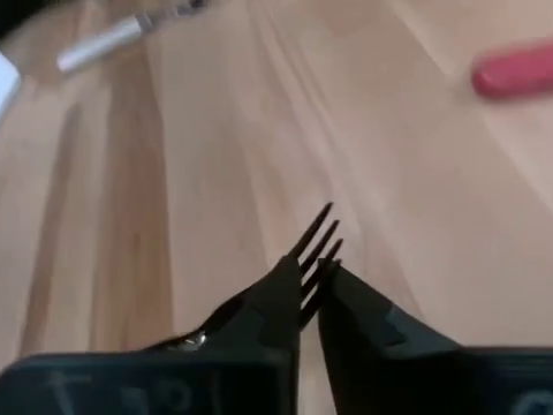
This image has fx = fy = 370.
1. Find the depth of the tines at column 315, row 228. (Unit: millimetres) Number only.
142
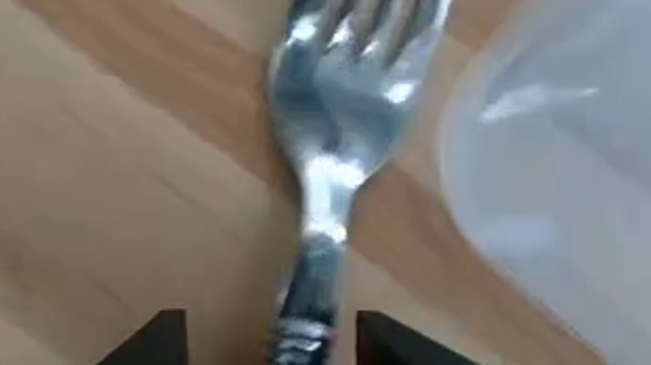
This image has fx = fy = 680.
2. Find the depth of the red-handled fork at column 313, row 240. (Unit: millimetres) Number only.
117
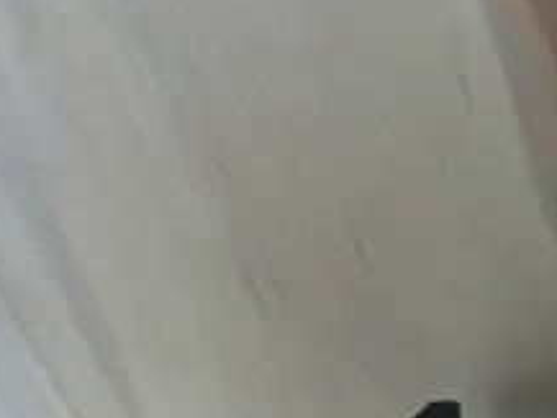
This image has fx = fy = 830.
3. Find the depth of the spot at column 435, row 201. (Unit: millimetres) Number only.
104
